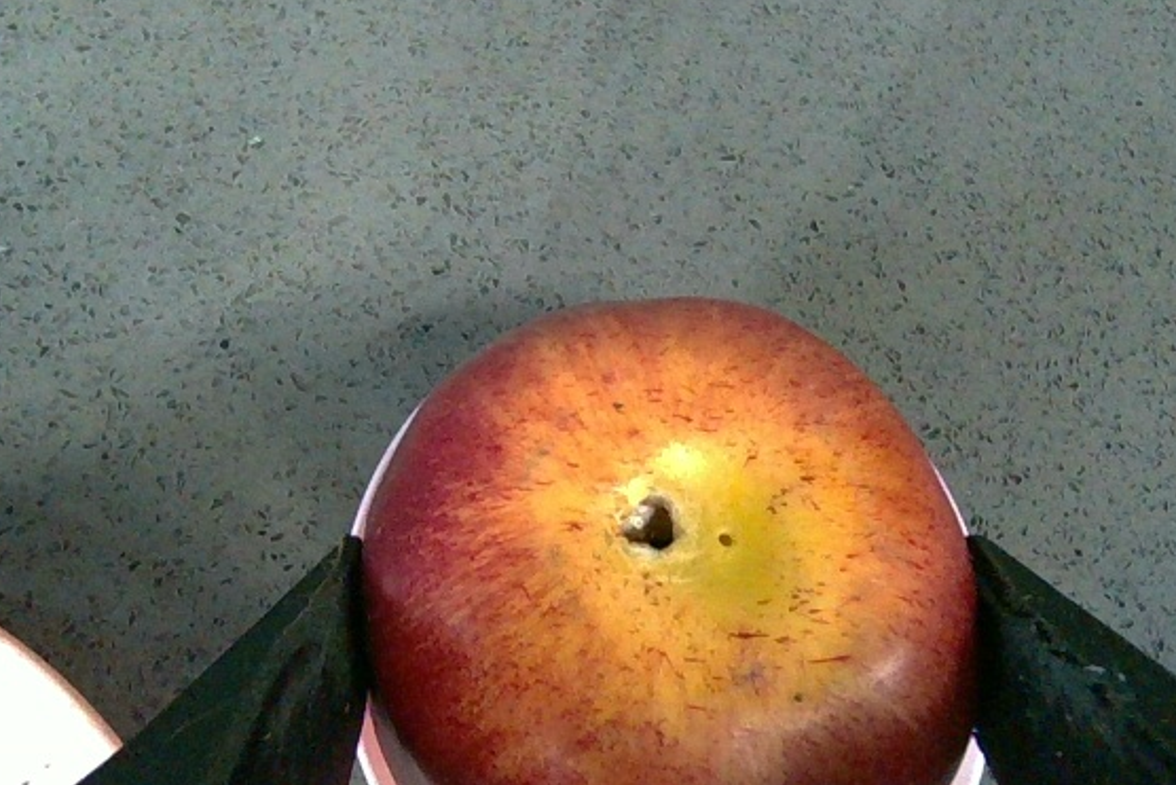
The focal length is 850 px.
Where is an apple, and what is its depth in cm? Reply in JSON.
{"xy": [669, 576], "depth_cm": 8.0}
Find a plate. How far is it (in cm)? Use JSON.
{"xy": [1, 735], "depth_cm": 14.5}
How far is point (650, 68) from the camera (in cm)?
25.3
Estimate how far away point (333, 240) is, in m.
0.210
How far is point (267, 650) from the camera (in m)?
0.078
